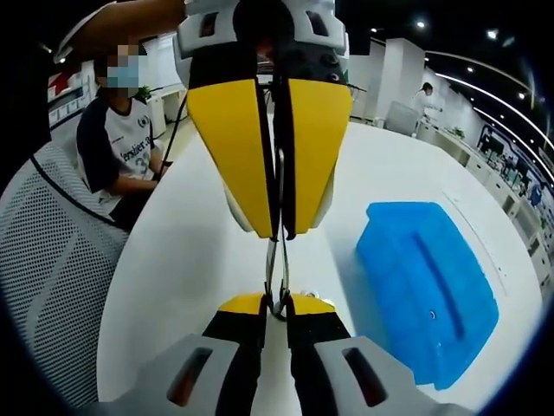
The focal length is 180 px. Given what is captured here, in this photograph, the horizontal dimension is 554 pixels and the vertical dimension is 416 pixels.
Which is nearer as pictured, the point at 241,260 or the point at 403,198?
the point at 241,260

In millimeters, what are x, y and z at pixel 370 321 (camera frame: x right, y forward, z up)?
(75, 117, -90)

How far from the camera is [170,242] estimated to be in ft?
0.536

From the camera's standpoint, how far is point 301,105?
0.152ft

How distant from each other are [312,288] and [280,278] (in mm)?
28

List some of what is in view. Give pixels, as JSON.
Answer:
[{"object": "seated person", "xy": [121, 139]}]

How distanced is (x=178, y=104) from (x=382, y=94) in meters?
4.324

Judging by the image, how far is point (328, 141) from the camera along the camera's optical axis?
50 mm

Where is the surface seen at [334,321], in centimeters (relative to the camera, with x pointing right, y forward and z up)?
(2.6, 7.1, -5.1)

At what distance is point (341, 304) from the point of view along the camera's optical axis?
0.130 metres

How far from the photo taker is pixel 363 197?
243 millimetres

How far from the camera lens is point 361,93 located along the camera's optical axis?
3244 millimetres

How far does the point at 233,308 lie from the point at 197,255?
0.092m

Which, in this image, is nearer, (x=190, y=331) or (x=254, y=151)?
(x=254, y=151)

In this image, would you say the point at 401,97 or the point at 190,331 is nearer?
the point at 190,331

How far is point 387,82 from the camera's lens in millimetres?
2700

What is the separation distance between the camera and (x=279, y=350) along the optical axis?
0.102 meters

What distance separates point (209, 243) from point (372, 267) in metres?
0.154
